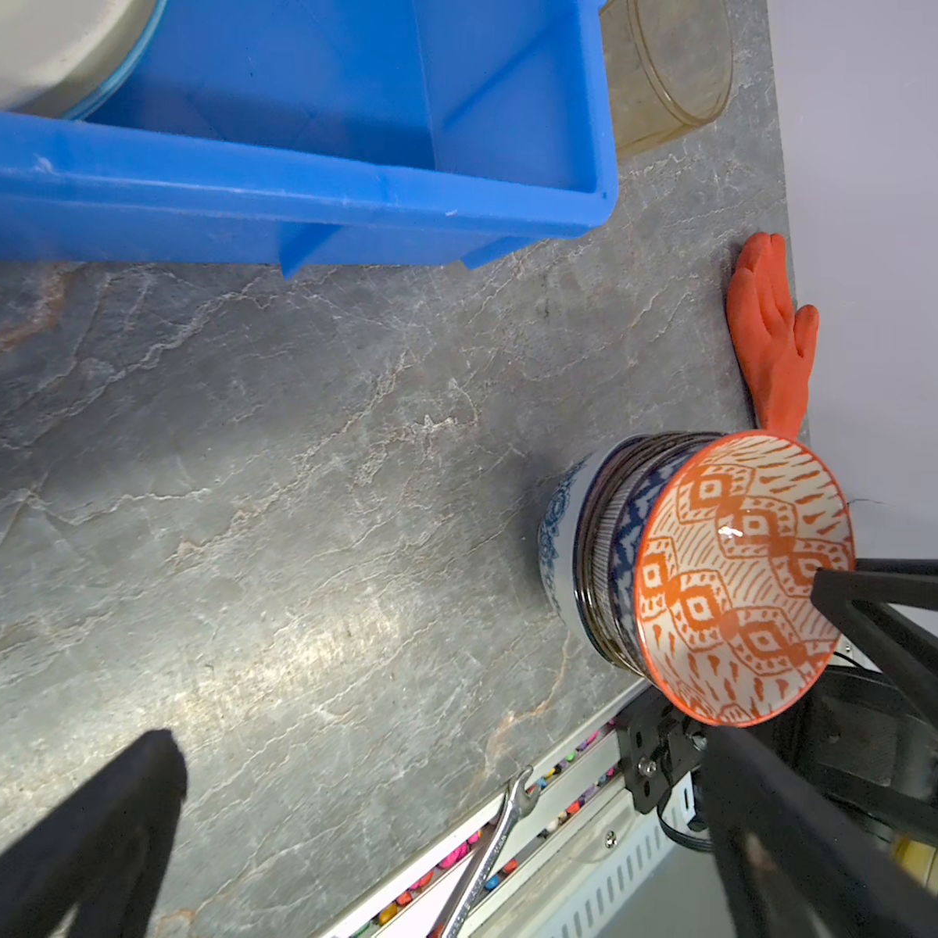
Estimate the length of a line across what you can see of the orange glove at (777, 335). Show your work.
True size ≈ 16.7 cm
Edge pixels: (753, 236), (800, 427)
Size in the image = √((800 − 753)² + (427 − 236)²) = 197 px
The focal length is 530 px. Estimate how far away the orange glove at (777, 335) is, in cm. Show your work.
Depth = focal length × true size / size in the image = 530 × 16.7 / 197 = 44.9 cm
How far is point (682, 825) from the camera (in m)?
0.38
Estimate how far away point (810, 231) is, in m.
0.50
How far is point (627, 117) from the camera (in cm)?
25.1
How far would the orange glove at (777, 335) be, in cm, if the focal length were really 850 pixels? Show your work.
Depth = focal length × true size / size in the image = 850 × 16.7 / 197 = 72.1 cm
